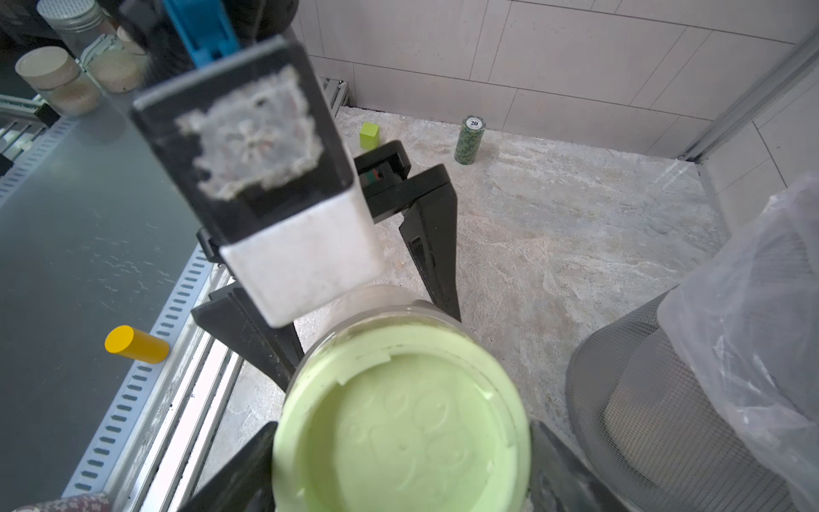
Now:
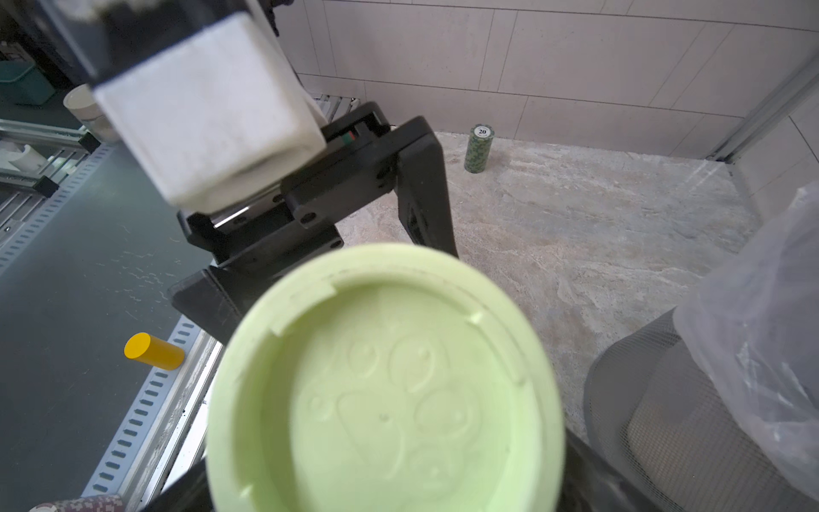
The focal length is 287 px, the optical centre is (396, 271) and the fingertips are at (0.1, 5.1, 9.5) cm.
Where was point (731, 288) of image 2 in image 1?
[710, 286]
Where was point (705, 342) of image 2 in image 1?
[687, 335]
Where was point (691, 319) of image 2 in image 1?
[675, 314]
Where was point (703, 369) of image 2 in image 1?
[684, 360]
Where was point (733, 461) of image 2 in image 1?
[703, 438]
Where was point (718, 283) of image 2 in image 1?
[698, 282]
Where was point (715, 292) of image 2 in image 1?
[695, 290]
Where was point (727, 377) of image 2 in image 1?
[706, 367]
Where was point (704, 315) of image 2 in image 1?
[686, 311]
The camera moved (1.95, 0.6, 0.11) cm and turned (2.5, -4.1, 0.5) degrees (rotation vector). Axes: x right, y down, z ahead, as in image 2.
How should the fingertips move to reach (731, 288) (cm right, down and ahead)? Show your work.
Same point in image 1: (710, 286)
Lens distortion: small
Without the rotation = (710, 286) rotated by (-2.5, 4.1, -0.5) degrees = (760, 297)
Parallax in x = 760 − 731 = 29 px
Pixels from centre = 760 − 396 = 364 px
Depth = (focal length × move right − pixels from centre × move ahead) ÷ parallax = (287 × 1.95 − 364 × 0.11) ÷ 29 = (559.65 − 40.04) ÷ 29 = 519.61 ÷ 29 = 17.9 cm
Right of the camera ≈ 20.9 cm
Down from the camera ≈ 0.9 cm
Offset = (right, down, depth) − fingertips = (20.9, 0.9, 17.9) − (0.1, 5.1, 9.5) = (20.8, -4.2, 8.4) cm
Between the fingers? no
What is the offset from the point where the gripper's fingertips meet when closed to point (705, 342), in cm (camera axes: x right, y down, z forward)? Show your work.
Same point in image 1: (687, 335)
Lens distortion: small
Without the rotation = (687, 335) rotated by (-2.5, 4.1, -0.5) degrees = (736, 351)
Parallax in x = 736 − 705 = 31 px
Pixels from centre = 736 − 396 = 340 px
Depth = (focal length × move right − pixels from centre × move ahead) ÷ parallax = (287 × 1.95 − 340 × 0.11) ÷ 31 = (559.65 − 37.4) ÷ 31 = 522.25 ÷ 31 = 16.8 cm
Right of the camera ≈ 18.2 cm
Down from the camera ≈ 3.9 cm
Offset = (right, down, depth) − fingertips = (18.2, 3.9, 16.8) − (0.1, 5.1, 9.5) = (18.1, -1.2, 7.3) cm
Between the fingers? no
